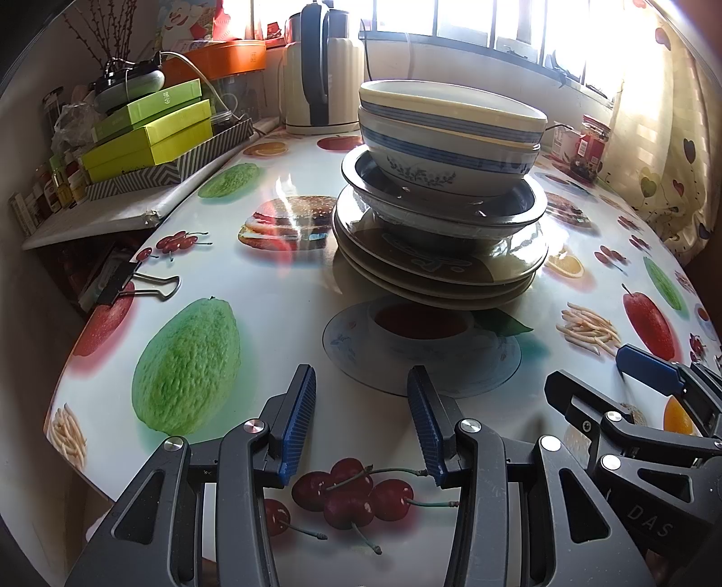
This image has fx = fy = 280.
* **the spot at x=232, y=184 depth estimate:** 27.2 cm
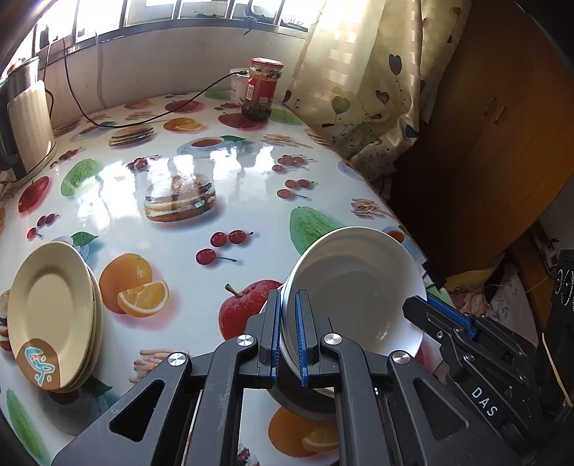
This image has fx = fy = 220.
* **the spot at x=155, y=160 depth estimate:** 27.9 cm
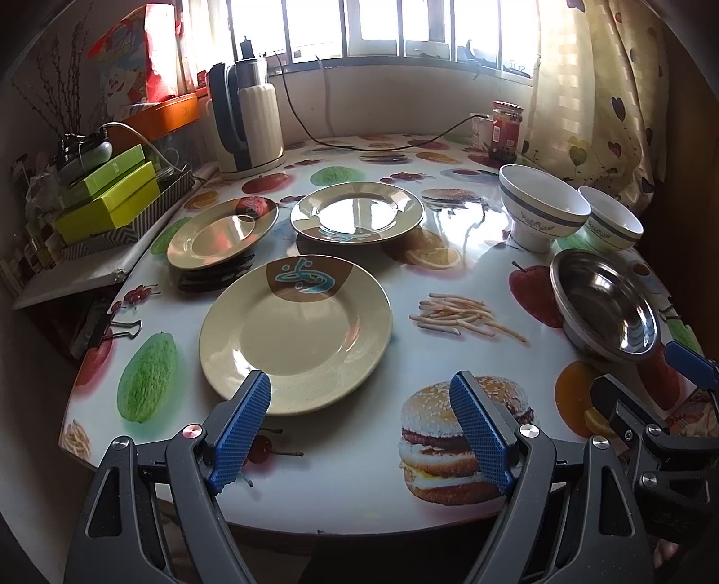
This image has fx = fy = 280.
* **the spot at x=489, y=295 depth estimate:** 22.1 cm
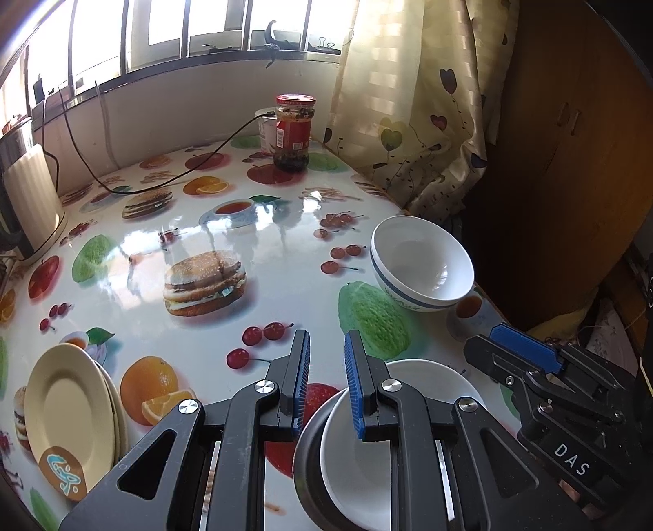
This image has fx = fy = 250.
* **the spot at x=271, y=387 depth estimate:** 7.8 cm
